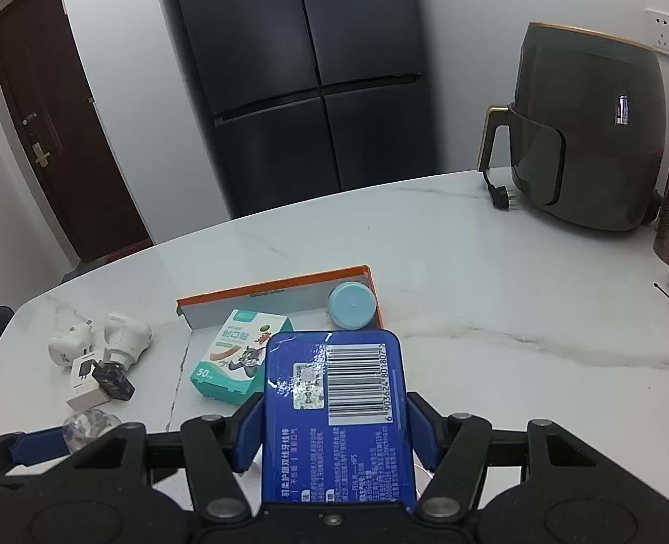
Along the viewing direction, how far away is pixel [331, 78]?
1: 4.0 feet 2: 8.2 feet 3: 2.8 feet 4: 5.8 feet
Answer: 1
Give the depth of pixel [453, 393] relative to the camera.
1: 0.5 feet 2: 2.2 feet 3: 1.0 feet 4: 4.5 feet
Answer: 3
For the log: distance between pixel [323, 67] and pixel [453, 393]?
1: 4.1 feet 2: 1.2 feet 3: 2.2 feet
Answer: 1
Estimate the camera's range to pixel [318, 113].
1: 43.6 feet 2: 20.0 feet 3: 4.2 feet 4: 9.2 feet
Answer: 3
